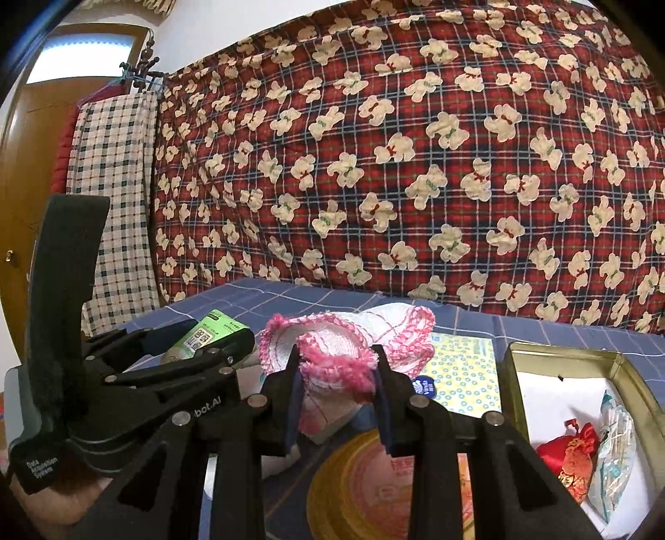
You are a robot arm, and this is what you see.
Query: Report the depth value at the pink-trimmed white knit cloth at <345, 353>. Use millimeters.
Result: Roughly 112 millimeters.
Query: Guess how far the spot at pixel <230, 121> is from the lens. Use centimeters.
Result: Roughly 53.2 centimeters.
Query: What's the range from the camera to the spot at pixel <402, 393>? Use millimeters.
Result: Roughly 85 millimeters.
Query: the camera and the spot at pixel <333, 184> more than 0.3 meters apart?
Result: Yes.
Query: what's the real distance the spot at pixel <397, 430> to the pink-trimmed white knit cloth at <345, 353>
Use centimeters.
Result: Roughly 4.8 centimeters.
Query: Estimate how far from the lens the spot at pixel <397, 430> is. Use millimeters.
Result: Roughly 68 millimeters.
